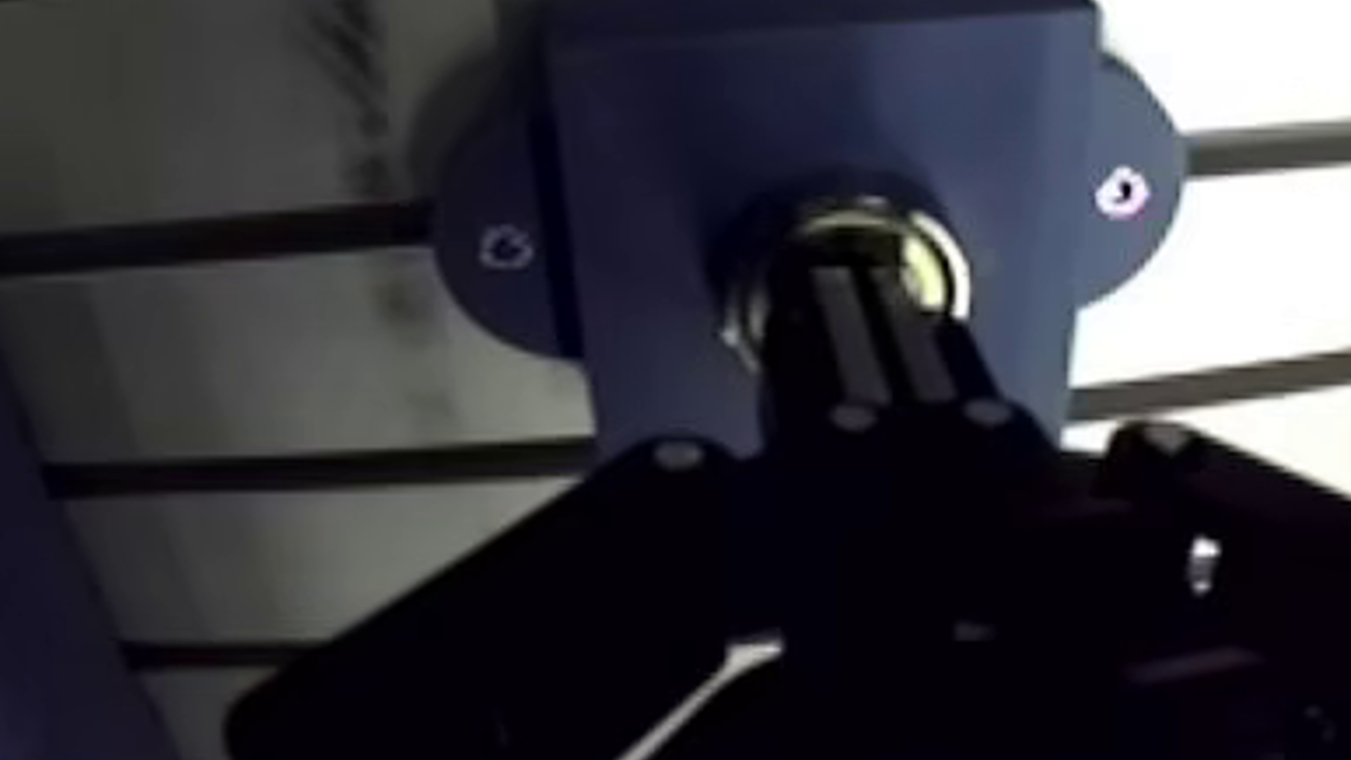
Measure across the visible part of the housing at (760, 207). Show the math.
Actual size ≈ 11.8 cm
Edge pixels: (434, 230), (1181, 179)
Size in the image = √((1181 − 434)² + (230 − 179)²) = 749 px
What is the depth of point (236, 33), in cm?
19.7
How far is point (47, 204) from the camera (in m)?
0.21
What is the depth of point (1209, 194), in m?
0.21
